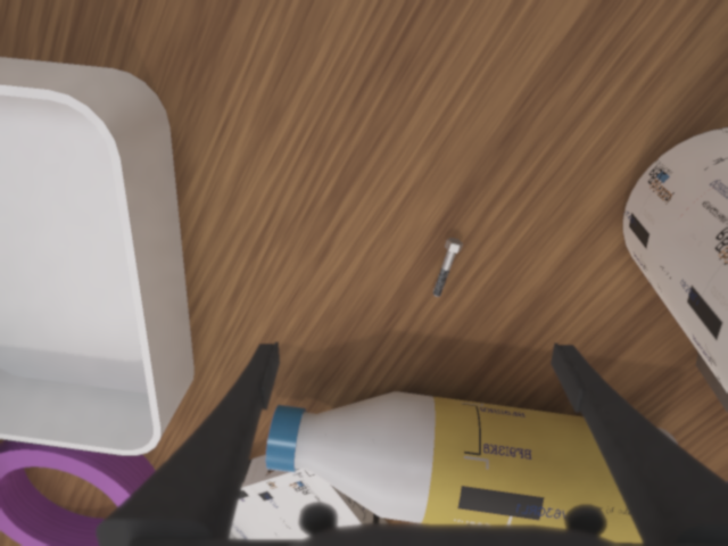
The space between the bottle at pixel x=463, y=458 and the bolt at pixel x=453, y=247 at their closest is 0.050 m.
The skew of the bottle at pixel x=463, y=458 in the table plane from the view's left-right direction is 5°.
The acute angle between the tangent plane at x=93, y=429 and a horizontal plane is 90°.
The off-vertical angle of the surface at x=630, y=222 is 0°.
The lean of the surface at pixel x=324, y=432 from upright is 23°.
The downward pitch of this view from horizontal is 60°.
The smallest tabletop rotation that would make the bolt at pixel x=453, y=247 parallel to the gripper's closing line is 77°.
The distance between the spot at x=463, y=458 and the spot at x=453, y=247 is 0.090 m.
